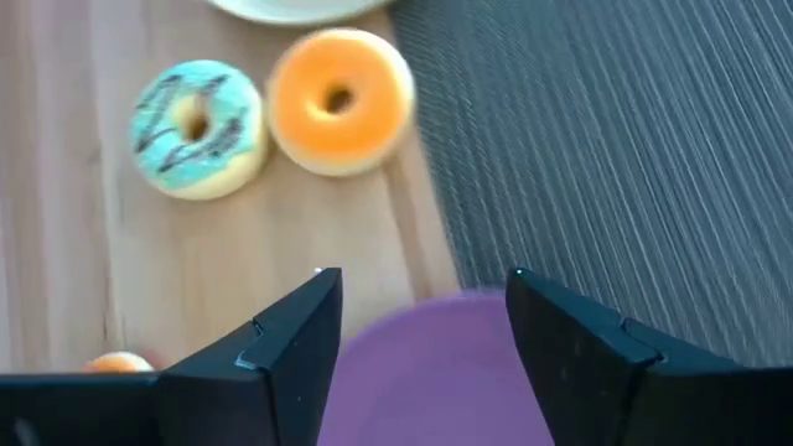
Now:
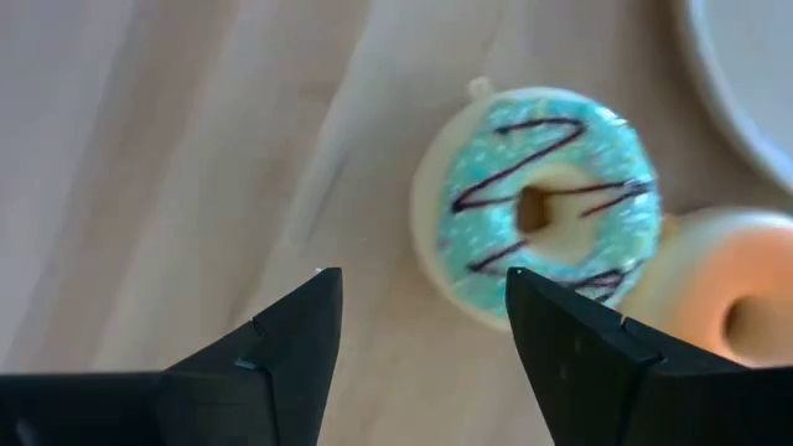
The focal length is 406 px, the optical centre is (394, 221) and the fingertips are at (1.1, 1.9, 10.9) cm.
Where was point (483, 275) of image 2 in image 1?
[170, 170]
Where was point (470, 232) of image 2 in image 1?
[151, 155]
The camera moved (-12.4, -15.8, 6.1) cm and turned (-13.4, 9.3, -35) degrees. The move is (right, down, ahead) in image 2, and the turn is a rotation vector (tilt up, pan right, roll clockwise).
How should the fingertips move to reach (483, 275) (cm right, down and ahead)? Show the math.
In image 1: (170, 170)
Lens distortion: small
Corrected for the turn = (170, 170) rotated by (13.4, -9.3, 35) degrees = (169, -109)
Shift in y = -109 - 275 = -384 px
Pixels from centre = -109 - 221 = -330 px
Depth = (focal length * move down - pixels from centre * move ahead) / shift = (406 * (-15.8) - (-330) * 6.1) / (-384) = (-6414.8 - (-2013)) / (-384) = -4401.8 / (-384) = 11.5 cm
Right of the camera = (x - centre x) * depth / focal length = (483 - 394) * 11.5 / 406 = 2.5 cm
Down from the camera = (y - centre y) * depth / focal length = (275 - 221) * 11.5 / 406 = 1.5 cm
From the fingertips = (right, down, depth) - fingertips = (2.5, 1.5, 11.5) - (1.1, 1.9, 10.9) = (1.4, -0.4, 0.6) cm
If I closed now, would that point be between the fingertips? maybe
